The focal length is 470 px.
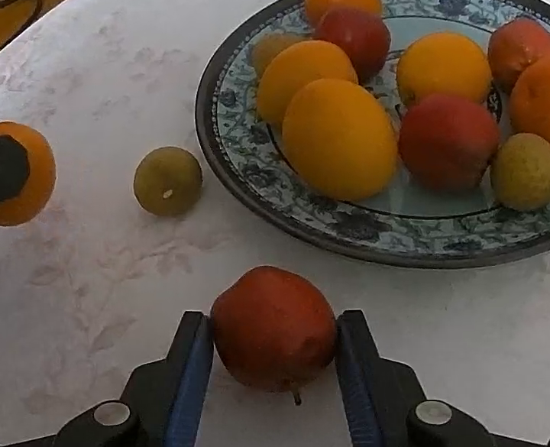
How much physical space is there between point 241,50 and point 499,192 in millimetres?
128

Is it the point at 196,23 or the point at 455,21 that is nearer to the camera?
the point at 455,21

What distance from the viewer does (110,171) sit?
0.192 metres

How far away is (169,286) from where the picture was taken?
0.153m

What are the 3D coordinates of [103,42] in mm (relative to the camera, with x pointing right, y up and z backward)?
(-109, 113, -267)

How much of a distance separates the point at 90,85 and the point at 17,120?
0.158ft

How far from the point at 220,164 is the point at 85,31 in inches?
7.96

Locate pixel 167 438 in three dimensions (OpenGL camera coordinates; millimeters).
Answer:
(-19, -38, -76)

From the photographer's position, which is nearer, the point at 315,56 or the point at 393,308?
the point at 393,308

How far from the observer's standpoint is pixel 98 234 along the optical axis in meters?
0.173

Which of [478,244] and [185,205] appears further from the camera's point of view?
[185,205]

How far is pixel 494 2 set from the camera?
19.8 cm

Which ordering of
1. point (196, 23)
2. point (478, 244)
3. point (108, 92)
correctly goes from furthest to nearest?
point (196, 23), point (108, 92), point (478, 244)

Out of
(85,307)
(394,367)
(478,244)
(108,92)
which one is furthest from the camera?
(108,92)

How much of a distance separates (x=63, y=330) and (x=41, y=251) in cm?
4.0

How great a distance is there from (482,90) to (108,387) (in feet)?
0.521

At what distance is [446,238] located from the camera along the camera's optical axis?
13.4 cm

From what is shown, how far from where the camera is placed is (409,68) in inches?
5.99

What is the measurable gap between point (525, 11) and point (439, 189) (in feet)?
0.408

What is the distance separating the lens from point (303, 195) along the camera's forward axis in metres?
0.155

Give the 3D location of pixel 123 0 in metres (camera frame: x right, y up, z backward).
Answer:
(-0.112, 0.162, -0.304)

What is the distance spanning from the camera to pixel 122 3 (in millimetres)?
300

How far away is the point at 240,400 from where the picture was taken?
0.127 metres
